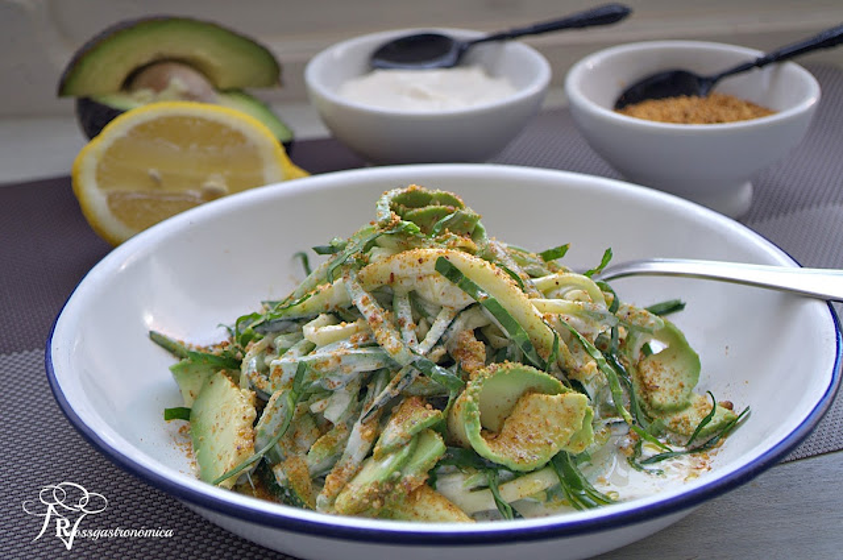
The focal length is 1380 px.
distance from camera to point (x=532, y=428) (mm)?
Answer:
Approximately 378mm.
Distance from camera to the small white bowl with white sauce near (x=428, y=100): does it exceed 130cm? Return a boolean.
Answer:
False
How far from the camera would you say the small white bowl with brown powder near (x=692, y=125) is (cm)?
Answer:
Approximately 51.5cm.
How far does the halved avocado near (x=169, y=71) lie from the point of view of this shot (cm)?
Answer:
Approximately 57.6cm.
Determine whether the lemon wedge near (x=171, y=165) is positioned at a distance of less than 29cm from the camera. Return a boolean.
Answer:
False
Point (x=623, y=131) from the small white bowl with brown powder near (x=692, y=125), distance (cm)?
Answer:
Approximately 2.7cm.
